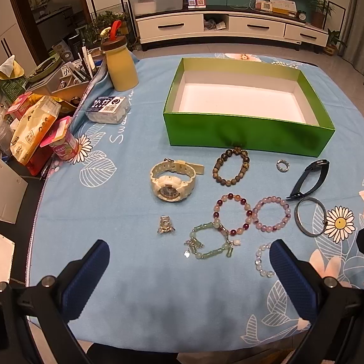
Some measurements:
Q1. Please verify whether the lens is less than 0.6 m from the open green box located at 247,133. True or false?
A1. True

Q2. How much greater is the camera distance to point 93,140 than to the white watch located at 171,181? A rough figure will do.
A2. Roughly 0.11 m.

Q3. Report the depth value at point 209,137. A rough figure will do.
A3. Close to 0.30 m.

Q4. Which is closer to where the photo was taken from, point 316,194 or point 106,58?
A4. Should be point 316,194.

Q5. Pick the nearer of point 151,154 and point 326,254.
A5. Point 326,254 is nearer.

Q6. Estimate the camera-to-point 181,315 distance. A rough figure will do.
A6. Approximately 0.20 m.

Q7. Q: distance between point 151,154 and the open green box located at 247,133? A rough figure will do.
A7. approx 0.16 m

